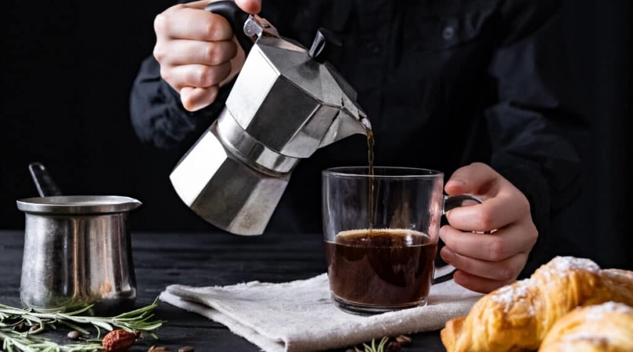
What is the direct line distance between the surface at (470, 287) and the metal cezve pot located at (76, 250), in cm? 29.3 centimetres
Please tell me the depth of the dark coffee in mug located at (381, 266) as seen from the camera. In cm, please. 77.5 centimetres
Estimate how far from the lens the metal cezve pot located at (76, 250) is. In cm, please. 76.9 centimetres
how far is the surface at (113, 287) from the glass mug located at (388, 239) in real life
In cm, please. 19.6 centimetres
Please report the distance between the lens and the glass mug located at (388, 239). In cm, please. 78.0 centimetres
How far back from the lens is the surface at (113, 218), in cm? 78.6 centimetres
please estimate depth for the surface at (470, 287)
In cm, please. 84.3 centimetres
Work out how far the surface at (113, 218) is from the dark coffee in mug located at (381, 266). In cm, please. 19.2 centimetres
